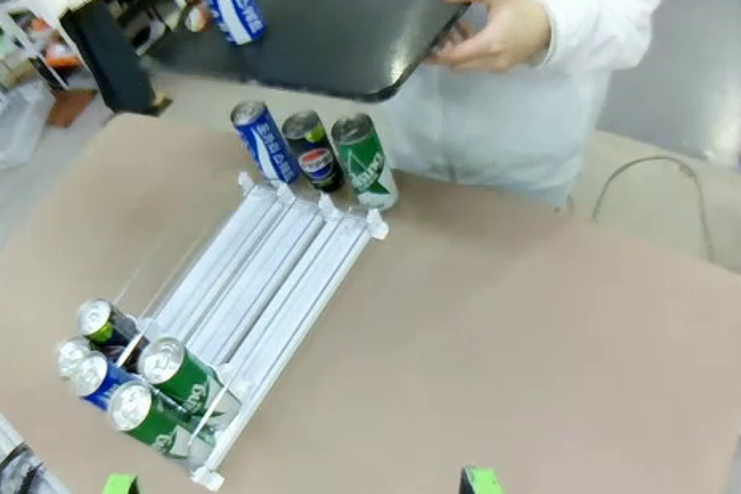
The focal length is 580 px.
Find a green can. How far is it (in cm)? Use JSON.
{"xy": [362, 155], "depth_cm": 65.3}
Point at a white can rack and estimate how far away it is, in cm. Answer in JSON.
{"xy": [244, 303], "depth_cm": 72.9}
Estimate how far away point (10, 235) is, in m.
2.724
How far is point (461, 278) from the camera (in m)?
0.647
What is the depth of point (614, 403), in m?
0.513
